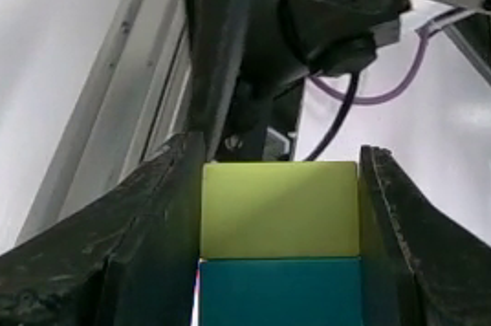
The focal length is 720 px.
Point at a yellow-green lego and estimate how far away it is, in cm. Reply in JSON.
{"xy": [266, 209], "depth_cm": 14.3}
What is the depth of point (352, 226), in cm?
14.3
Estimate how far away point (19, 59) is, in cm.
41.8
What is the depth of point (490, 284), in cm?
7.7
